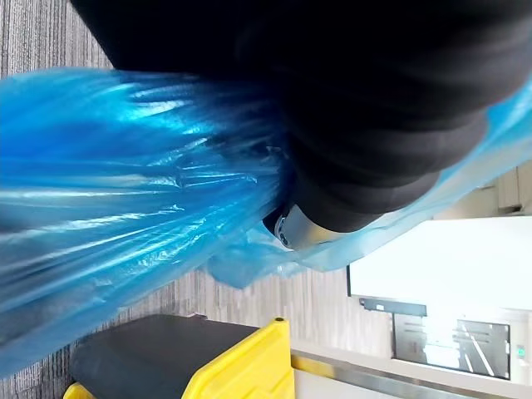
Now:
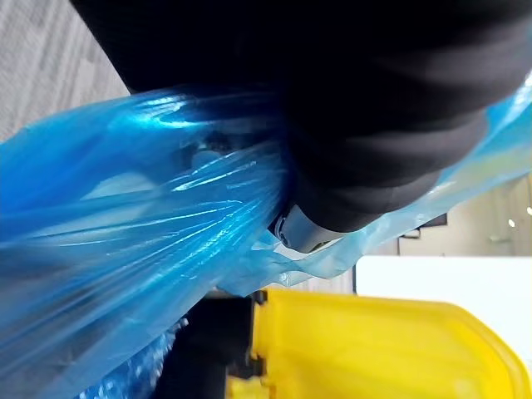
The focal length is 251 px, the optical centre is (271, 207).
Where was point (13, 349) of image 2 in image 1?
out of view
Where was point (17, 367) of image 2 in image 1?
out of view
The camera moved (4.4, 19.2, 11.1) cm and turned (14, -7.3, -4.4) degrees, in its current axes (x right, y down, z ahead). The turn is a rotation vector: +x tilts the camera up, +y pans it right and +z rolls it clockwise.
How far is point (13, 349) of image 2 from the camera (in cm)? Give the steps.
Same point in image 1: out of view, so can't triangulate
Estimated depth ≈ 8.0 cm
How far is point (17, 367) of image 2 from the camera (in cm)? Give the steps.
Same point in image 1: out of view, so can't triangulate
Estimated depth ≈ 8.2 cm
